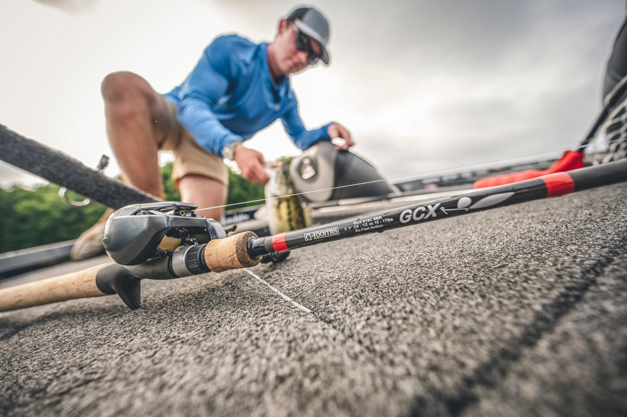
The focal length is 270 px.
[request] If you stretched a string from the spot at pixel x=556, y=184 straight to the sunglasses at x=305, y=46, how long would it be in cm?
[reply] 84.2 centimeters
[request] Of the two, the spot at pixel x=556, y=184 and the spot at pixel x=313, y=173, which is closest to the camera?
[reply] the spot at pixel x=556, y=184
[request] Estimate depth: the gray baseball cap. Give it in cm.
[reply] 93.0 centimeters
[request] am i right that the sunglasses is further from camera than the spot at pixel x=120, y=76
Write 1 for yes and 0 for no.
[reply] 1
